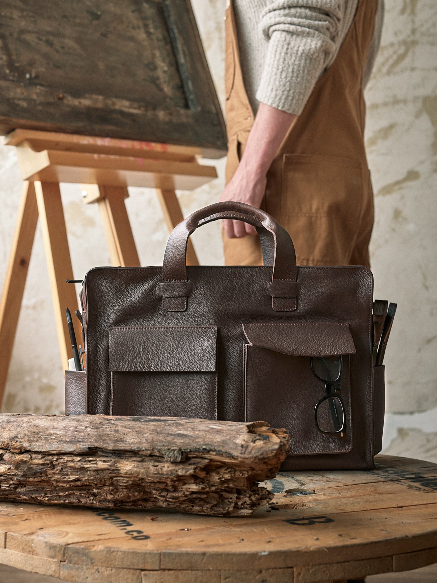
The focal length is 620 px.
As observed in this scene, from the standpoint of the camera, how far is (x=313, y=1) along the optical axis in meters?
1.12

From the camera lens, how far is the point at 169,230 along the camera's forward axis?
174cm

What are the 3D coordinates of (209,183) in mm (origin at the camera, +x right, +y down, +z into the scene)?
(-33, -410, 2379)

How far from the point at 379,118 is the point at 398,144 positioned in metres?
0.12

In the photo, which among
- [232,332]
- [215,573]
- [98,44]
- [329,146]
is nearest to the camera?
[215,573]

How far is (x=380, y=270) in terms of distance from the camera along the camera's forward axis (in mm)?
2303

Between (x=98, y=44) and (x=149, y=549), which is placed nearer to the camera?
(x=149, y=549)

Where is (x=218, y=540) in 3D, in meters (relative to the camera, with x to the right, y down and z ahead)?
(0.00, 0.24, 0.59)

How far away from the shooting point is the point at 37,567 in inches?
23.2

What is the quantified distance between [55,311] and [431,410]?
1547 mm

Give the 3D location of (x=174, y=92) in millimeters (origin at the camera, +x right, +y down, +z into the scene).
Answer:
(-111, -507, 1591)

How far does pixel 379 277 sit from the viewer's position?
2.30m

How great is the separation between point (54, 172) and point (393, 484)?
0.95m

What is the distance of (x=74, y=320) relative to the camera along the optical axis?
1.38 m

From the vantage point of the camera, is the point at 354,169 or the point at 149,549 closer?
the point at 149,549

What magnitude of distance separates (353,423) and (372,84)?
5.68 ft

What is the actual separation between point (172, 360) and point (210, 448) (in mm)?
238

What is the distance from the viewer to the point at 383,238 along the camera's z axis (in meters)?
2.30

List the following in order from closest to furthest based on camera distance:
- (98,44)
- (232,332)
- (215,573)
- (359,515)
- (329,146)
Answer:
(215,573) → (359,515) → (232,332) → (329,146) → (98,44)

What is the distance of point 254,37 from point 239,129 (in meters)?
0.19

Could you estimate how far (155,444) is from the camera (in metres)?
0.67

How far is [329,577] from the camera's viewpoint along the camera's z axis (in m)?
0.56

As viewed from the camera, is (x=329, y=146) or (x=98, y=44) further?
(x=98, y=44)
